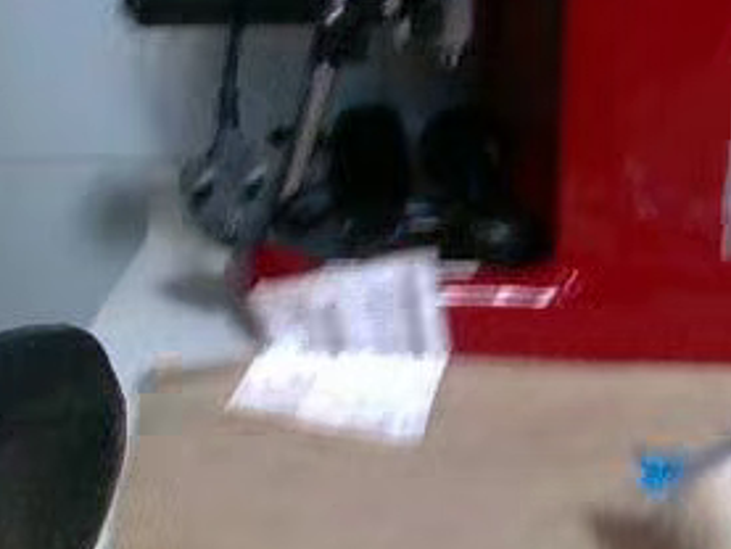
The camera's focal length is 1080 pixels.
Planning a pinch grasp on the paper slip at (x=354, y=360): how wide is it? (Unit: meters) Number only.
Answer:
0.082
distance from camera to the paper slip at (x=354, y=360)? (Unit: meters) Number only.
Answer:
0.441
